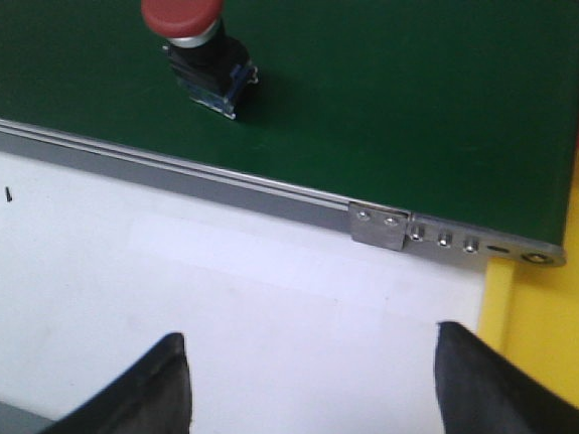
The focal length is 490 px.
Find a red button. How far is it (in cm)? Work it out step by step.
Location: (174, 19)
Opposite edges: (144, 19), (216, 19)
Size in the image = 216 - 144 = 72 px
True size ≈ 3.2 cm
Distance from the camera = focal length · true size / size in the image = 490 · 3.2 / 72 = 21.8 cm
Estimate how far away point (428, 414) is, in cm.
29.6
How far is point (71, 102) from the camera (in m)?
0.308
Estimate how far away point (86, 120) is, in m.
0.303
